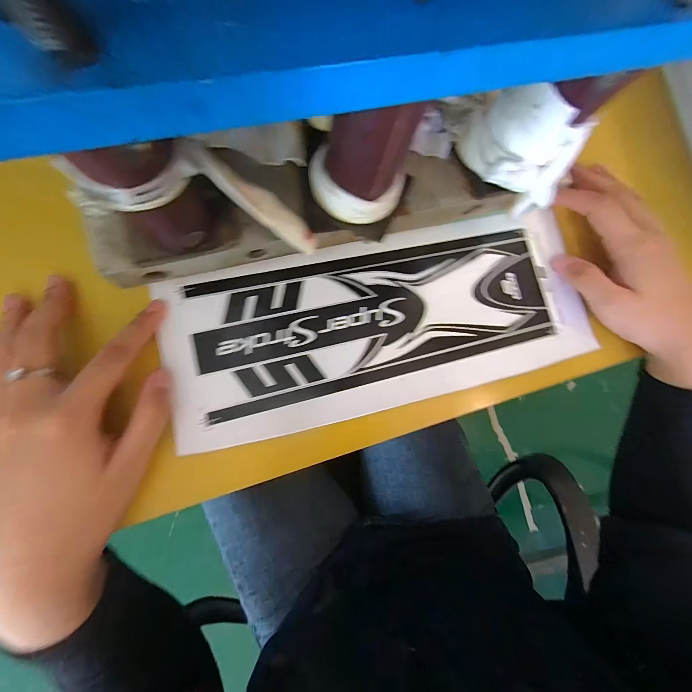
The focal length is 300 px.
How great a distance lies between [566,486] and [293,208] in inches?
20.97

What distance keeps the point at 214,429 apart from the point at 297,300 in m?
0.104

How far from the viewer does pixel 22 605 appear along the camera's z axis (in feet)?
0.485

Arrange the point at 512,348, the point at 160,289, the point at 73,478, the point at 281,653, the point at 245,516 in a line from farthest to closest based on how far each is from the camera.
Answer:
the point at 245,516 > the point at 281,653 > the point at 512,348 > the point at 160,289 > the point at 73,478

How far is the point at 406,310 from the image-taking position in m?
0.229

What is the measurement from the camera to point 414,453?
0.412m

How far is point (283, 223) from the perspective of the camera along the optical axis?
0.528 feet

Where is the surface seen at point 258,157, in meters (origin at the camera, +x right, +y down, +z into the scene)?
(-0.053, -0.114, 0.183)

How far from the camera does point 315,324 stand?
21.7 cm

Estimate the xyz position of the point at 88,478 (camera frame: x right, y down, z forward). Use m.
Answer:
(-0.134, 0.069, 0.158)

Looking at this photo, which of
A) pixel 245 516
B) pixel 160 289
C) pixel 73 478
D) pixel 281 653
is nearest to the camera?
pixel 73 478

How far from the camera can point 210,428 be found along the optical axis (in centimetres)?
19.9

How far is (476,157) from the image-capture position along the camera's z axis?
0.186 m

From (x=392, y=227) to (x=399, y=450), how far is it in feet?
1.049

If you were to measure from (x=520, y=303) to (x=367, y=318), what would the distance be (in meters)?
0.127

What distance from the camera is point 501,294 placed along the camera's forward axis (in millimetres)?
242

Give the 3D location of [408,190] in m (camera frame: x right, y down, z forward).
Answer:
(0.039, -0.098, 0.191)

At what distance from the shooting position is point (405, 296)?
0.230 meters

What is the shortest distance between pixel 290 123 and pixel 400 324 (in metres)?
0.144

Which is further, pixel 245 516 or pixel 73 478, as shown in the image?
pixel 245 516

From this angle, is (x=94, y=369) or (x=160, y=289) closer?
(x=94, y=369)

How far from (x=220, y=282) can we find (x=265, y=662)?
372 millimetres

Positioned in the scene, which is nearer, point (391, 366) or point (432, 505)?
point (391, 366)
